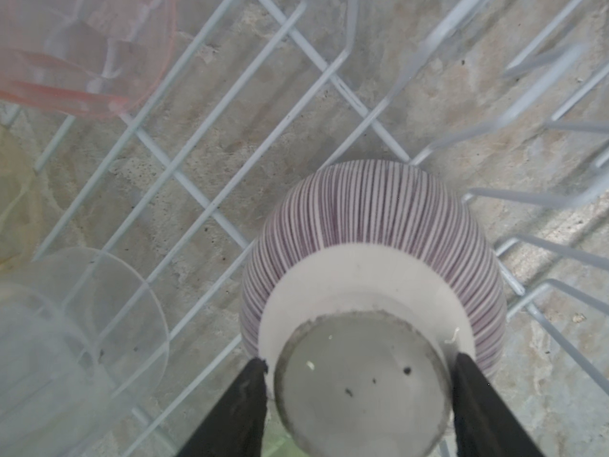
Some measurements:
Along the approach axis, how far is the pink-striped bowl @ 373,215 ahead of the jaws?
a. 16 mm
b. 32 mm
b
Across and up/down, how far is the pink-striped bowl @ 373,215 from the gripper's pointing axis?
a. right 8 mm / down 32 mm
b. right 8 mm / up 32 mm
b
